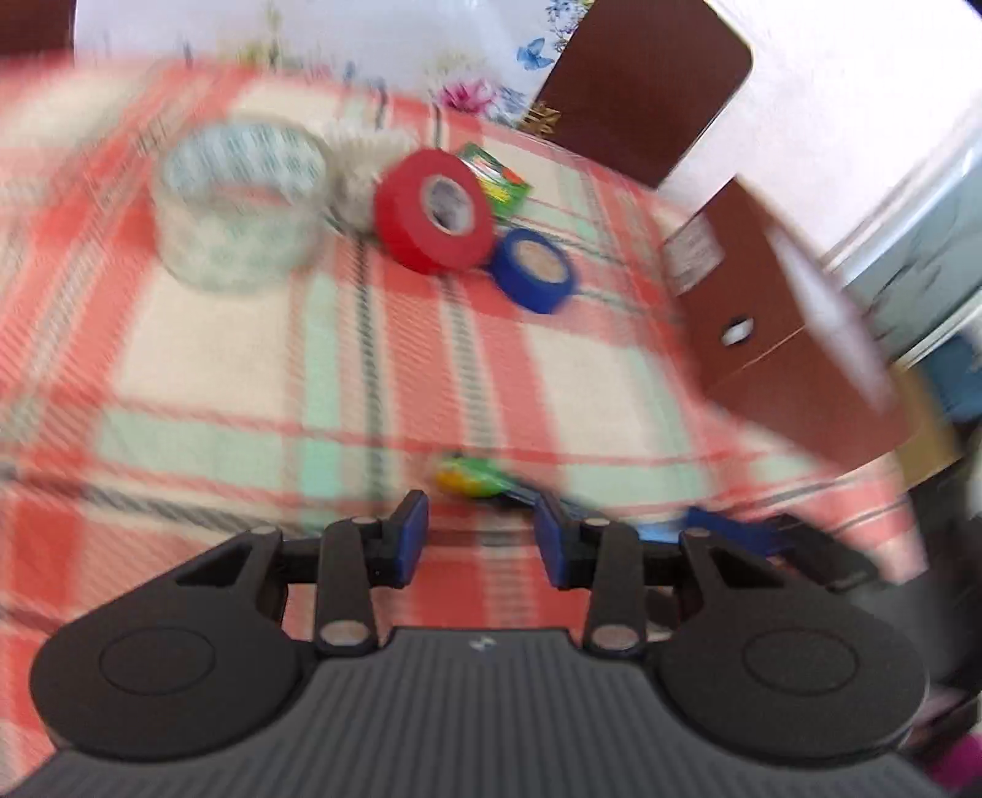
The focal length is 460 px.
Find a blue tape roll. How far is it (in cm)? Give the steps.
Location: (529, 267)
Edge pixels: (500, 239), (562, 301)
Span in pixels = sqrt((562 - 500)^2 + (301 - 239)^2) = 88 px
Actual span: about 5.1 cm
Distance = focal length * actual span / span in pixels = 460 * 5.1 / 88 = 26.7 cm
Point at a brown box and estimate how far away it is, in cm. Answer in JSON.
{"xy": [785, 353], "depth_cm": 24.4}
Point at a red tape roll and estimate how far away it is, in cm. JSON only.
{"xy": [434, 223], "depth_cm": 22.1}
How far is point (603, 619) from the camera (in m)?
0.061
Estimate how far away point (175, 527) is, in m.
0.122
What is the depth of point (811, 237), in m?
0.624
